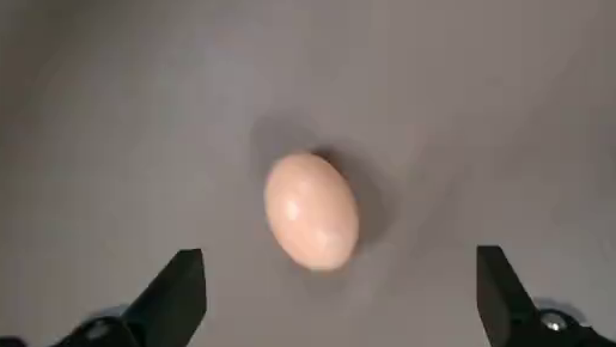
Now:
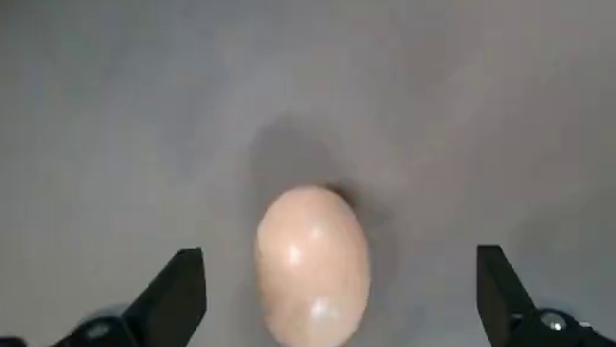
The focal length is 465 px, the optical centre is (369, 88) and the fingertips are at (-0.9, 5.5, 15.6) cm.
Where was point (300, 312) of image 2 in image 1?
[306, 240]
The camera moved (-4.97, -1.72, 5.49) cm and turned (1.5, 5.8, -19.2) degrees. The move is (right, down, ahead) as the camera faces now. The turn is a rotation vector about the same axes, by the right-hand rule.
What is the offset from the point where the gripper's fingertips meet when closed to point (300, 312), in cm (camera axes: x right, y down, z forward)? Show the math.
Match in image 1: (306, 240)
Lens distortion: small
Without the rotation = (306, 240) rotated by (-1.5, -5.8, 19.2) degrees = (207, 219)
Disparity in x = 207 - 300 = -93 px
Pixels from centre = 207 - 369 = -162 px
Depth = (focal length × move right - pixels from centre × move ahead) / disparity = (465 × (-4.97) - (-162) × 5.49) / (-93) = (-2311.05 - (-889.38)) / (-93) = -1421.67 / (-93) = 15.3 cm
Right of the camera = (x - centre x) × depth / focal length = (300 - 369) × 15.3 / 465 = -2.3 cm
Down from the camera = (y - centre y) × depth / focal length = (312 - 88) × 15.3 / 465 = 7.4 cm
From the fingertips = (right, down, depth) - fingertips = (-2.3, 7.4, 15.3) - (-0.9, 5.5, 15.6) = (-1.4, 1.9, -0.3) cm
Between the fingers? no
